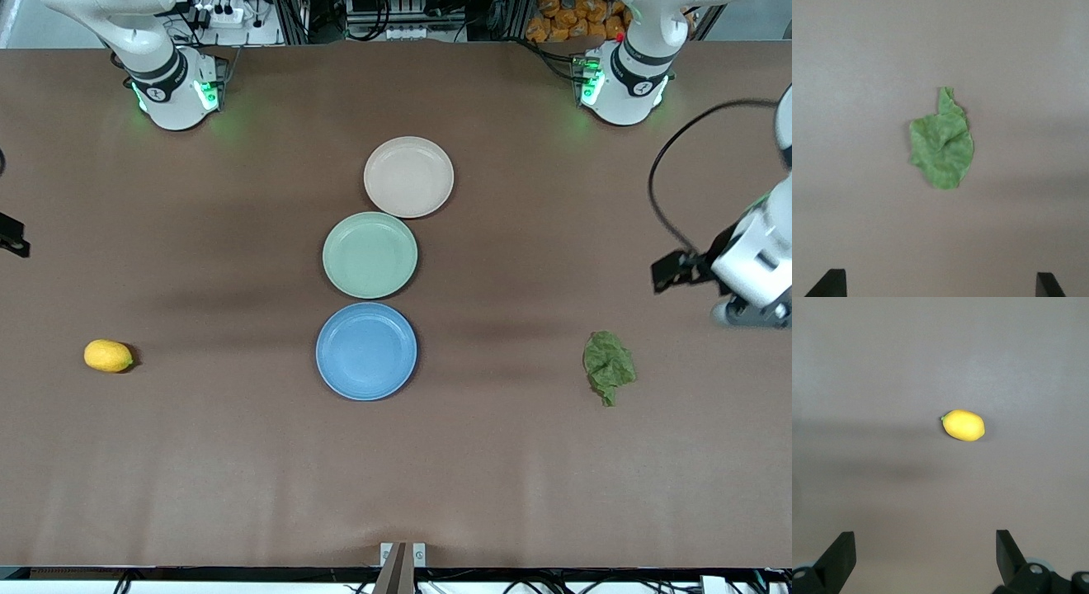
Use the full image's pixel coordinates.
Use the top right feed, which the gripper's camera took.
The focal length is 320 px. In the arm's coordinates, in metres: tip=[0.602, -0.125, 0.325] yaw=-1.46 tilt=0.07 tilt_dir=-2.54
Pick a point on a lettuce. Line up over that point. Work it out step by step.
Lettuce: pixel (942, 147)
Spot straight below the gripper: (948, 175)
Offset right in the image: about -0.007 m
Offset up in the image: about 0.042 m
Image right, in the arm's axes = (cos(yaw), sin(yaw)) = (cos(-1.46), sin(-1.46)) = (0.111, -0.994)
Image up, in the arm's axes = (-sin(yaw), cos(yaw)) = (0.994, 0.111)
Move = offset right * image right + offset up * image up = -0.007 * (0.111, -0.994) + 0.042 * (0.994, 0.111) = (0.041, 0.012) m
Target = tip + move = (0.602, -0.125) + (0.041, 0.012) = (0.643, -0.113) m
Distance to move = sqrt(0.041^2 + 0.012^2) = 0.043 m
Lined up before moving (within 0.02 m)? 0.043 >= 0.02, so no
